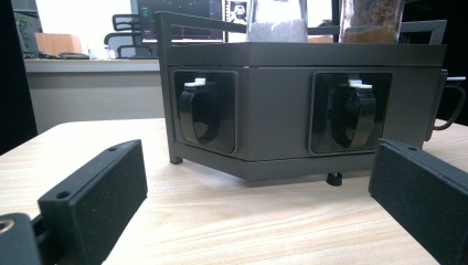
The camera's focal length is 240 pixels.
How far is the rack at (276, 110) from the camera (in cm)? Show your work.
Physical span: about 10.3 cm
Edges: (284, 176), (300, 43)
Span in pixels = sqrt((300 - 284)^2 + (176 - 43)^2) = 134 px
Depth = focal length * physical span / span in pixels = 240 * 10.3 / 134 = 18.4 cm
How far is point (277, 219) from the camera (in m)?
0.163
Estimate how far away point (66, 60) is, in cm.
133.5
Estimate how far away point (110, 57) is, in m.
1.637
